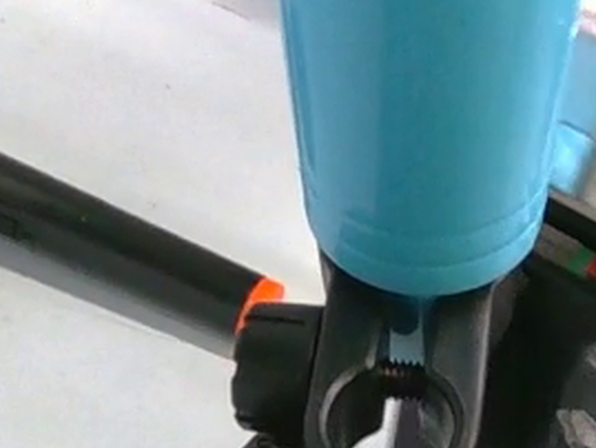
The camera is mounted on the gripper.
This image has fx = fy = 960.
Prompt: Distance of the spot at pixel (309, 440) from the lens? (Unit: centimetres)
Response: Maybe 11.4 centimetres.

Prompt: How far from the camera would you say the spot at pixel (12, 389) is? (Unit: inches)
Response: Maybe 17.6 inches.

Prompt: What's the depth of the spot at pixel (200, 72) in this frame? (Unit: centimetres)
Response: About 55.0 centimetres from the camera.

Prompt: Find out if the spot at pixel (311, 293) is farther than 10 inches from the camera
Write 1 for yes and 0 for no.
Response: 1

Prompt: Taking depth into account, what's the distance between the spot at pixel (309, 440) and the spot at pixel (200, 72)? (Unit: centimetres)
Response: My estimate is 45.2 centimetres.

